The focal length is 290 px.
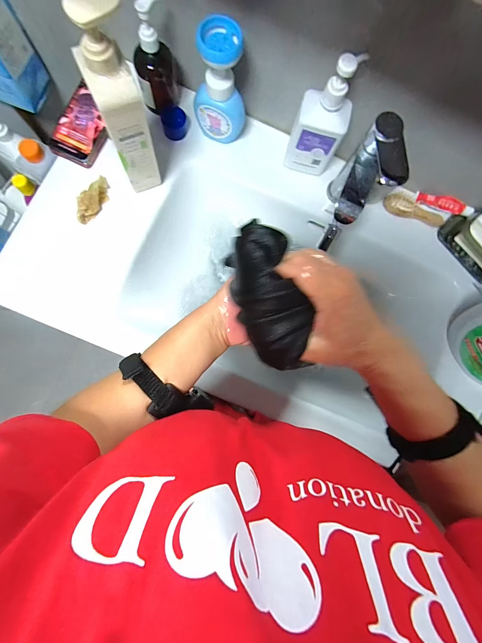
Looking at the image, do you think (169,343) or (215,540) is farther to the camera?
(169,343)

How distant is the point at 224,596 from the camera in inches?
5.43

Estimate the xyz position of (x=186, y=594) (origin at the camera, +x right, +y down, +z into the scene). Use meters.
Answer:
(-0.025, 0.126, 0.136)

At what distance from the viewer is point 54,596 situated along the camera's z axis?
0.131 m

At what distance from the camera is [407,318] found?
61.8 centimetres

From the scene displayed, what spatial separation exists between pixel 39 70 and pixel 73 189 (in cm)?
37.2

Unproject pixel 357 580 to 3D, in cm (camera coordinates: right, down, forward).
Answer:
(6.2, 13.8, 15.7)

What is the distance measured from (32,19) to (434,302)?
0.980 metres

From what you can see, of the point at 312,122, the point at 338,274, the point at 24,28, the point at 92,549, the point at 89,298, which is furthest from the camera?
the point at 24,28

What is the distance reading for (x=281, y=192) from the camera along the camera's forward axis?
0.592 meters

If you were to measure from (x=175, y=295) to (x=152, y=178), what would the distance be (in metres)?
0.215

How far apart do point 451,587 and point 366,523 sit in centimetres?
4.9

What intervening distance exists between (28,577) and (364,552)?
173 millimetres

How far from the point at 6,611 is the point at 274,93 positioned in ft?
2.209

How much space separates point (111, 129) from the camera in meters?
0.387

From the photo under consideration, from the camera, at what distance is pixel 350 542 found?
0.565 ft

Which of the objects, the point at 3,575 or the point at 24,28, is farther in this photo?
the point at 24,28

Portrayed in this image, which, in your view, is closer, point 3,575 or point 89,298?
point 3,575

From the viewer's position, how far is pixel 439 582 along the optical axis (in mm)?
164

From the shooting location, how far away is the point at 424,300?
600 millimetres

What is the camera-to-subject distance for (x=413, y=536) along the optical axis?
0.187 meters

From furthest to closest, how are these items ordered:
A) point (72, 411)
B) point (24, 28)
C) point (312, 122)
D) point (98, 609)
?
point (24, 28) > point (312, 122) > point (72, 411) > point (98, 609)

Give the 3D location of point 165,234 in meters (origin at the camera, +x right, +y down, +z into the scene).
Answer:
(-0.146, -0.166, 0.564)
